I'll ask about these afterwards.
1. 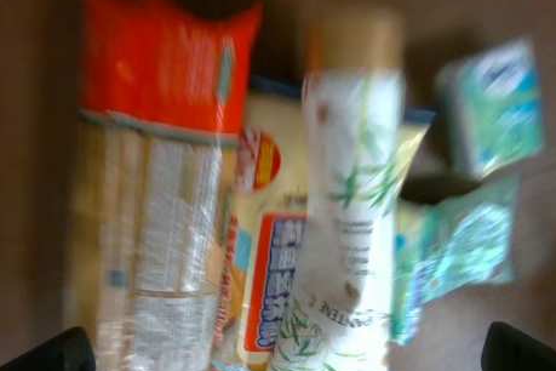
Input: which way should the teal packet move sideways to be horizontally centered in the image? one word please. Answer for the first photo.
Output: Left
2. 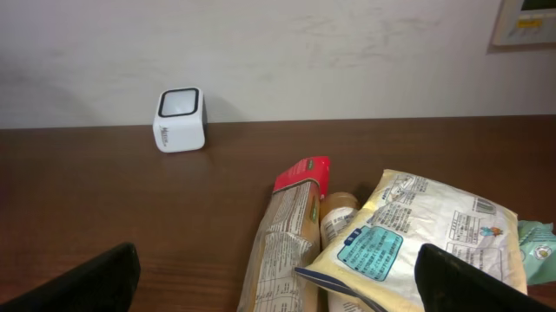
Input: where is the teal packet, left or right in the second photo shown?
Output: Right
